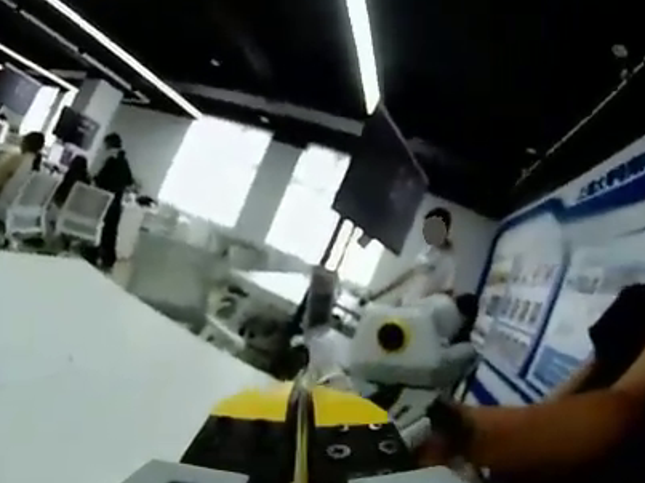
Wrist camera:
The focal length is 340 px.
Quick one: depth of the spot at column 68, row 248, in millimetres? Its depth is about 2597 millimetres.
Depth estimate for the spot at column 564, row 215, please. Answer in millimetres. It's roughly 2387 millimetres from the lens.
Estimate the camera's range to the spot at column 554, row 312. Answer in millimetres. The depth is 2004 millimetres.
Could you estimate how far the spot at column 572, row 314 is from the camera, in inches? The camera is 68.6 inches from the spot at column 572, row 314.
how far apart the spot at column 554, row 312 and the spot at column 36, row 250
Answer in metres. It's about 4.112 metres.
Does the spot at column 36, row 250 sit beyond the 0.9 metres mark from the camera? yes
